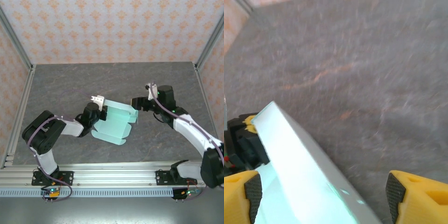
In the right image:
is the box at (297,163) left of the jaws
Yes.
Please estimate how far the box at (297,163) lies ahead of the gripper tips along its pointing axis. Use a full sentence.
The gripper's remaining advance to be level with the box at (297,163) is 5.9 centimetres.
